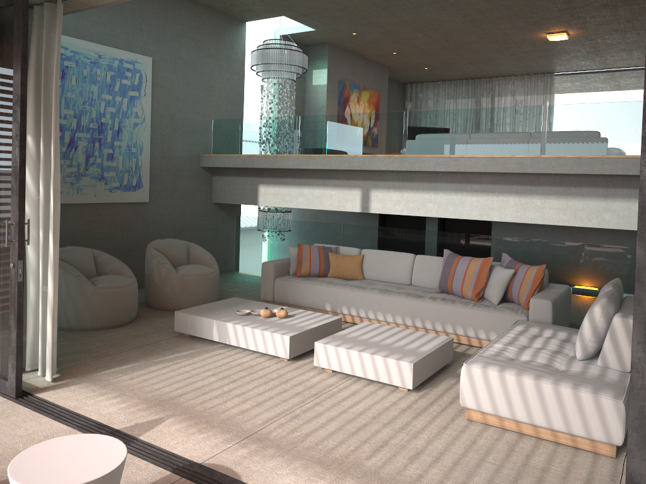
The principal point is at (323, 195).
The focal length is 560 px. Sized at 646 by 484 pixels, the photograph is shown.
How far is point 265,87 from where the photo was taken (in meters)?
9.63

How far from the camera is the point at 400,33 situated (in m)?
9.99

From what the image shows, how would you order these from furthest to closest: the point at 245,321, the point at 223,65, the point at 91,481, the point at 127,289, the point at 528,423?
the point at 223,65
the point at 127,289
the point at 245,321
the point at 528,423
the point at 91,481

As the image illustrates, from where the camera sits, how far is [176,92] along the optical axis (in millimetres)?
8356

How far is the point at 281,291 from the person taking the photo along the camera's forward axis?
680 centimetres

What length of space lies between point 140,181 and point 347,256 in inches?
123

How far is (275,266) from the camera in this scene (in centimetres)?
690

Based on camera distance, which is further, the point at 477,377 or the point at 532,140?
the point at 532,140

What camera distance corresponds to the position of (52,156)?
425 cm

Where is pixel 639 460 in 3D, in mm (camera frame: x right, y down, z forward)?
(1132, 949, 1994)

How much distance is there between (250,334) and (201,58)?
5153 mm

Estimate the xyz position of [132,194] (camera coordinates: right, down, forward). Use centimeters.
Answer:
(-263, -1, 772)

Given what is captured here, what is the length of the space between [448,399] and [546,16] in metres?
6.81

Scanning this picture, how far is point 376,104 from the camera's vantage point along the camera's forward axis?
41.3 feet

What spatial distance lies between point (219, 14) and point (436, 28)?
12.0 ft

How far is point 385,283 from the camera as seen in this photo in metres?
6.77

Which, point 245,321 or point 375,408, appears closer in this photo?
point 375,408

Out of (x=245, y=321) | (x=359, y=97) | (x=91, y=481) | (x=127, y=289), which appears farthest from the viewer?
(x=359, y=97)

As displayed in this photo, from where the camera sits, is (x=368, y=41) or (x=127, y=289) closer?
(x=127, y=289)

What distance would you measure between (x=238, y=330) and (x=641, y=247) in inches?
152

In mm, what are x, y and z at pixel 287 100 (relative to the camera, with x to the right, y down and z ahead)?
(-636, -1692, 9946)

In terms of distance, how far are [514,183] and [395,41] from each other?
5025 millimetres

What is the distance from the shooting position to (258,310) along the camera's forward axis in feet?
18.6
